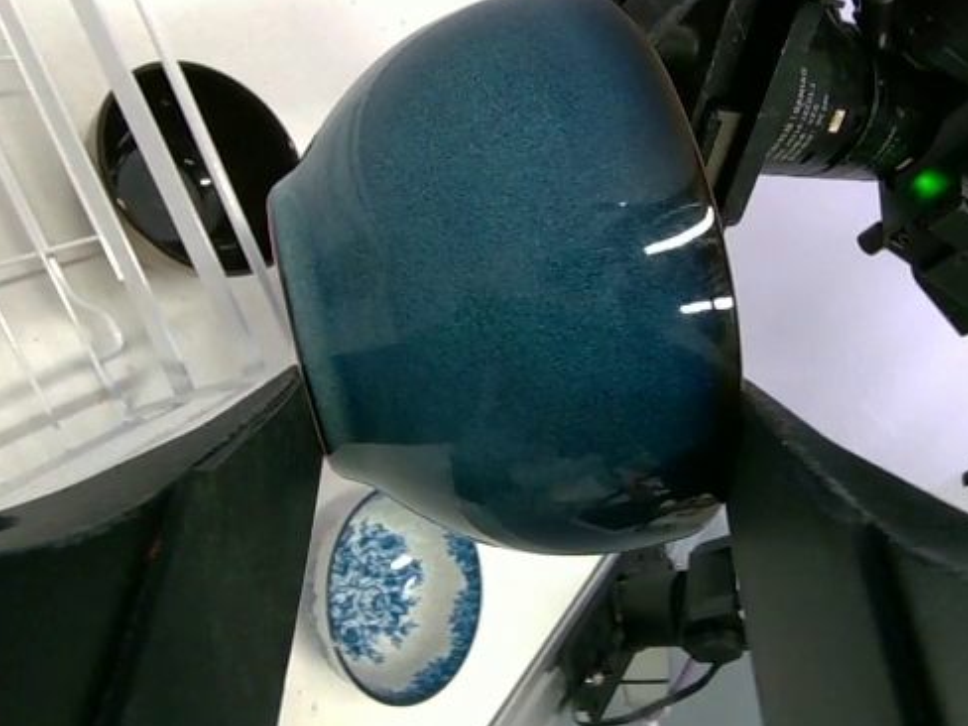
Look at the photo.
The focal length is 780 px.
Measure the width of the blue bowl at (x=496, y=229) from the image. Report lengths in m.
Approximately 0.072m.

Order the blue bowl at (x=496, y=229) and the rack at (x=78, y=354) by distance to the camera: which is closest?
The blue bowl sits closer.

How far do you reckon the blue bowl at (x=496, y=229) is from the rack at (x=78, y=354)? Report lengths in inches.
Best guess: 13.5in.

